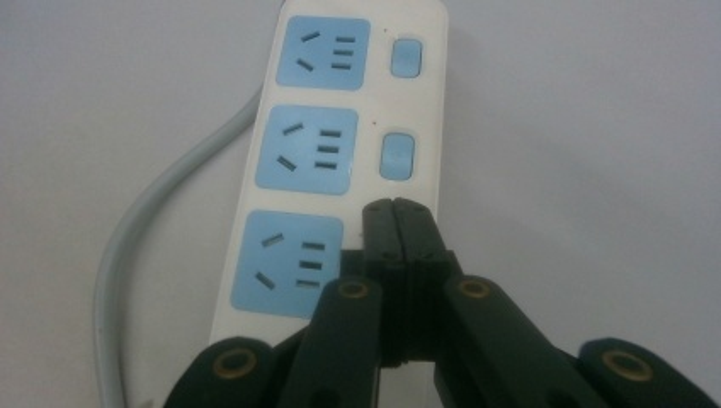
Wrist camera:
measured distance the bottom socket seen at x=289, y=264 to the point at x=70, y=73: 161 millimeters
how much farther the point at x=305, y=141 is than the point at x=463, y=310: 69 millimeters
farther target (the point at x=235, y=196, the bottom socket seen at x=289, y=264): the point at x=235, y=196
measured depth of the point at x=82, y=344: 147 millimeters
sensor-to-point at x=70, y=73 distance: 184 millimeters
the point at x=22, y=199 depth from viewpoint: 166 millimeters
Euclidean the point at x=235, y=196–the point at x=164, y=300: 51 millimeters
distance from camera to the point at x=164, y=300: 150 millimeters
